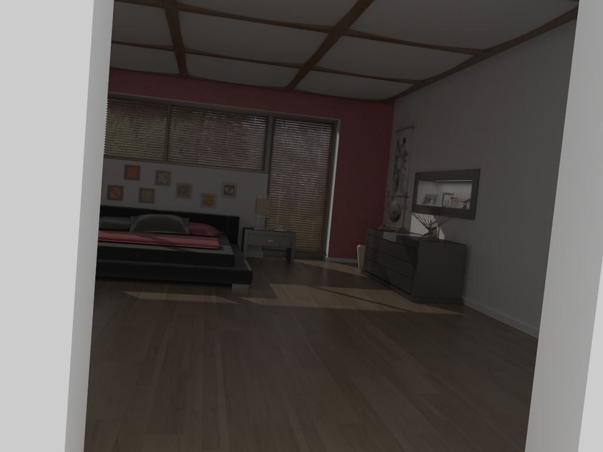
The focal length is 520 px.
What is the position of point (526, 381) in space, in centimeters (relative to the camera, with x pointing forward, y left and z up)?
(303, -130, -90)

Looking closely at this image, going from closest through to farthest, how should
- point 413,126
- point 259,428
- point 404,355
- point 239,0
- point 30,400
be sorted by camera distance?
point 30,400
point 259,428
point 404,355
point 239,0
point 413,126

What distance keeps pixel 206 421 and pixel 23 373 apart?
47.7 inches

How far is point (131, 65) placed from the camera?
6.29 metres

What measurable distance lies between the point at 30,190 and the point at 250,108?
21.6 feet

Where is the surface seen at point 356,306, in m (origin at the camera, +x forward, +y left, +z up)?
(4.70, -0.50, -0.72)

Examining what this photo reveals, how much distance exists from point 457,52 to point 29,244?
4.47 meters

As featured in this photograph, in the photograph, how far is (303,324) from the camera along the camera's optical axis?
3872 mm

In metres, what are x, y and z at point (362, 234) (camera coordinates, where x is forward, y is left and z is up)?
(7.83, -0.91, -0.13)

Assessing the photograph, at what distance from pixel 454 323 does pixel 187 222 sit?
3.69m

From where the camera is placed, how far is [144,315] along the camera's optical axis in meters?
3.73

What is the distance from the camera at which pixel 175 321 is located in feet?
11.9

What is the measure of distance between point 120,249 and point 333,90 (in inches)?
134

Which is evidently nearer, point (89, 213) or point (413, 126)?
point (89, 213)

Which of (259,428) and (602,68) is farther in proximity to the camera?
(259,428)

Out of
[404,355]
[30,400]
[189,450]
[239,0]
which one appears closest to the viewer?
[30,400]

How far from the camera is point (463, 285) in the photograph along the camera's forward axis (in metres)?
5.34

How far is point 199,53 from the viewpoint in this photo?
5590 millimetres

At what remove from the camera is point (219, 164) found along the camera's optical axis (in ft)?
25.0

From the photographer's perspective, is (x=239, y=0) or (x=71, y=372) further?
(x=239, y=0)

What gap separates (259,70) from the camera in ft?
19.9

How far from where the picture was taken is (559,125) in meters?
4.06

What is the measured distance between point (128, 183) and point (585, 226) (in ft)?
21.5
